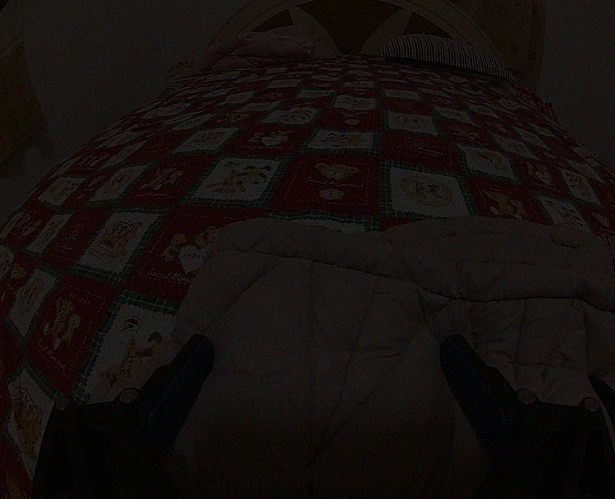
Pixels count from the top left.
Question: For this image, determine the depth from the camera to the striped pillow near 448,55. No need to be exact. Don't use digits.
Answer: eight hundred thirty-four millimetres

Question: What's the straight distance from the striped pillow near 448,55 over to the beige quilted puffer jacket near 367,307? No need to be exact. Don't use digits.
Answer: one thousand two hundred fifty-five millimetres

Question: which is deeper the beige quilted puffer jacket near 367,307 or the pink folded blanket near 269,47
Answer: the pink folded blanket

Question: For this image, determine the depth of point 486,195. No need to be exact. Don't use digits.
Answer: two hundred twenty-six millimetres

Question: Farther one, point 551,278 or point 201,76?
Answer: point 201,76

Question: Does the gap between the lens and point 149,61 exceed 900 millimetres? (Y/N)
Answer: Y

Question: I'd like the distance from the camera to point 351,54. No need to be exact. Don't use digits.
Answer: one thousand one hundred seventy-nine millimetres

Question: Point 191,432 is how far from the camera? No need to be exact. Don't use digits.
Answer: seventy-three millimetres

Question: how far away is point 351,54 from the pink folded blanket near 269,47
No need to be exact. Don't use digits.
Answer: five hundred twenty-three millimetres

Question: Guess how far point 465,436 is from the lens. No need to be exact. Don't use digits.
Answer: sixty-three millimetres

